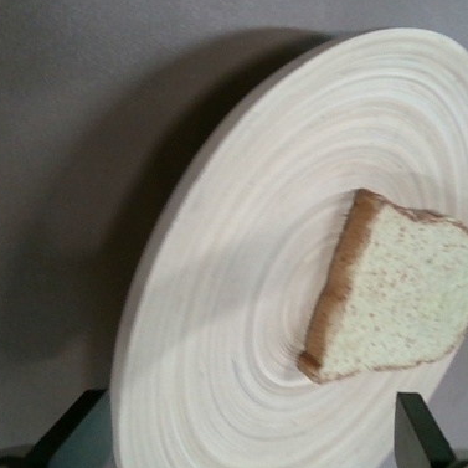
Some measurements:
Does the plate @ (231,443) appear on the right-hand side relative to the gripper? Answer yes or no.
No

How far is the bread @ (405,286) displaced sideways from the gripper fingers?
Maybe 8.8 cm right.

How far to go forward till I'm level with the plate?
That'd be 9.6 cm.

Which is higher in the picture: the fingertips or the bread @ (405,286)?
The bread @ (405,286) is higher in the picture.

